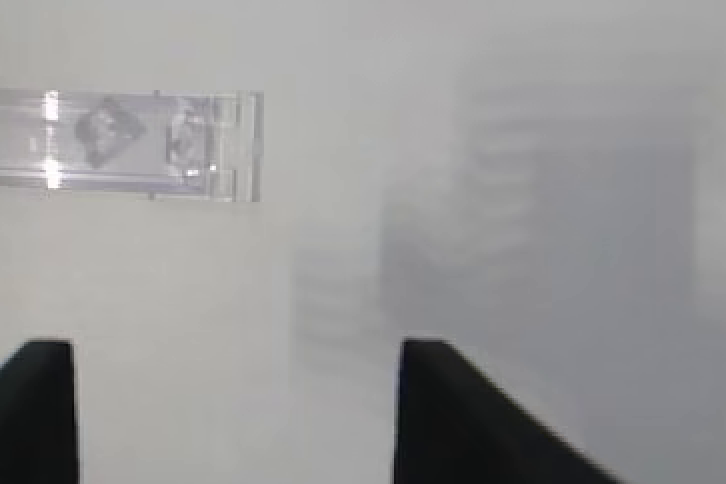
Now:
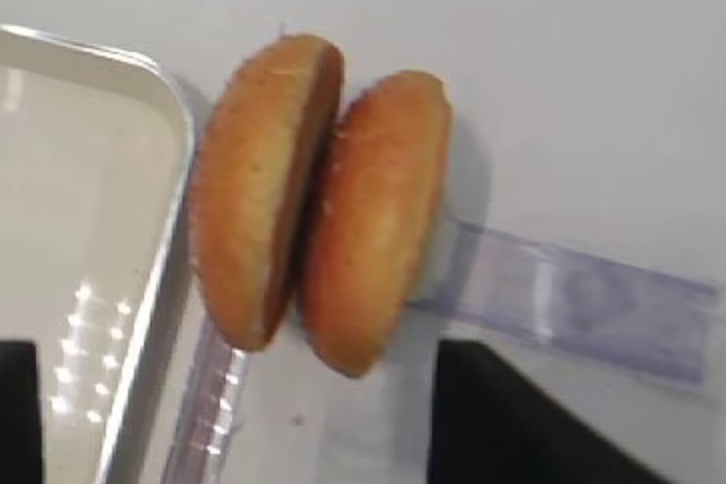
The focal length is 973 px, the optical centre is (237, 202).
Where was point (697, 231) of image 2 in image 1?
[187, 47]
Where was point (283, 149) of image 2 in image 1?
out of view
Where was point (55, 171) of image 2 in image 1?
out of view
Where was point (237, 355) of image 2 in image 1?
out of view
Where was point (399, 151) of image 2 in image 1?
out of view
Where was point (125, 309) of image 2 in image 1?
out of view
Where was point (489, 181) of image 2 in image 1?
out of view
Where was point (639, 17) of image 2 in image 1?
out of view
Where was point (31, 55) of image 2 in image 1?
out of view
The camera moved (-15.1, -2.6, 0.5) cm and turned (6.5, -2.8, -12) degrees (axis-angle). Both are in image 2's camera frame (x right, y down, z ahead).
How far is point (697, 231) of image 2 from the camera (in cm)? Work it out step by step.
In image 1: (187, 47)
Lens distortion: small
Without the rotation = (187, 47) rotated by (-6.5, 2.8, 12) degrees = (256, 156)
Parallax in x = 256 - 697 = -441 px
Pixels from centre = 256 - 237 = 19 px
Depth = (focal length * move right - pixels from centre * move ahead) / parallax = (973 * (-15.1) - 19 * 0.5) / (-441) = (-14692.3 - 9.5) / (-441) = -14701.8 / (-441) = 33.3 cm
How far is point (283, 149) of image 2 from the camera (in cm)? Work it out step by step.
In image 1: out of view, so can't triangulate
Estimated depth: about 24.3 cm
